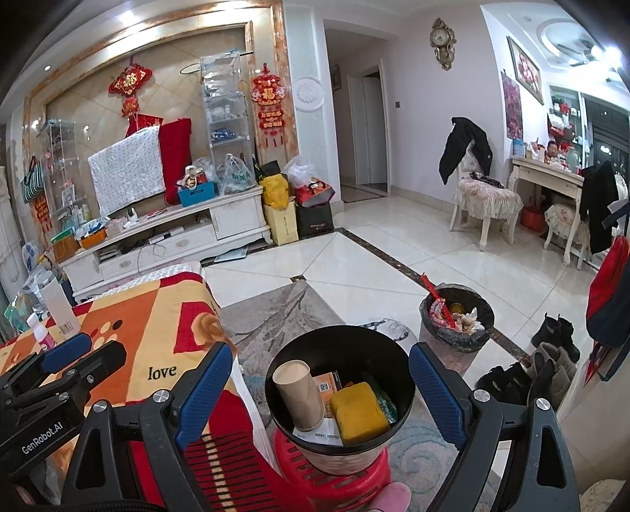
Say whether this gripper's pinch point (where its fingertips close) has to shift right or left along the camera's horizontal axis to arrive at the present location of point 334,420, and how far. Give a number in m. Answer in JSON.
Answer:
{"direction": "right", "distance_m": 0.025}

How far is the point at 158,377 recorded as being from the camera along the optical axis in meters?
0.28

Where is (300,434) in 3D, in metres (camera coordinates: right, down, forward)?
(-0.025, 0.230, 0.311)

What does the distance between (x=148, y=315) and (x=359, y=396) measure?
1.415 ft

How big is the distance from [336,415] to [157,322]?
364mm

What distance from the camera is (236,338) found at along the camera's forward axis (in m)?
1.05

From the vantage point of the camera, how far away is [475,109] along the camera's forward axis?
1.51 meters

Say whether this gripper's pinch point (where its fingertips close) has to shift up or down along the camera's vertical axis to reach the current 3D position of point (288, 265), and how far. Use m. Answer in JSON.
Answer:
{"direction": "up", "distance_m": 0.134}

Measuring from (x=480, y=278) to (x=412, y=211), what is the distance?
55.83 inches

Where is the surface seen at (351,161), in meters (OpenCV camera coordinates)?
(0.563, -1.954, 3.651)

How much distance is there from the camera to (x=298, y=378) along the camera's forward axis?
1.006 feet

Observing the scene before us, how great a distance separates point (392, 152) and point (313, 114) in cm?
149.5

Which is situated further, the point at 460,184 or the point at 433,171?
the point at 433,171

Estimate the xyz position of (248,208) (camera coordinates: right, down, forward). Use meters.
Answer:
(-0.525, -0.552, 1.757)

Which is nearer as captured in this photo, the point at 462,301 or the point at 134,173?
the point at 462,301

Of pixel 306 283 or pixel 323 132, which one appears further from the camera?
pixel 323 132

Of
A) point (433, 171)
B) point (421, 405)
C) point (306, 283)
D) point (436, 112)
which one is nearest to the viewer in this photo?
point (421, 405)

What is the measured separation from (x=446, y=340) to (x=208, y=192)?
173.8 centimetres

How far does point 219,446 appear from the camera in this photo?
0.20 metres

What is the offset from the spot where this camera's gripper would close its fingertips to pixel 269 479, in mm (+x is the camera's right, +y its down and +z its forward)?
(-47, 157, 44)

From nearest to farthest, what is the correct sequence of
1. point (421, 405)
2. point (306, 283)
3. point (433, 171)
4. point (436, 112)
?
point (421, 405)
point (306, 283)
point (436, 112)
point (433, 171)

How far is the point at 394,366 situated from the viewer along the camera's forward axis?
0.34 m

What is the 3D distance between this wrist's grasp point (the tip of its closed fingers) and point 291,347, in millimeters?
240

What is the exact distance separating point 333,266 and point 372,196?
2.03m

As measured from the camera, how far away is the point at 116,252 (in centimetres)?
148.3

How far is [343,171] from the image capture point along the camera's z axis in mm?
3902

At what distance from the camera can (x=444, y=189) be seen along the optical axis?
233.9 cm
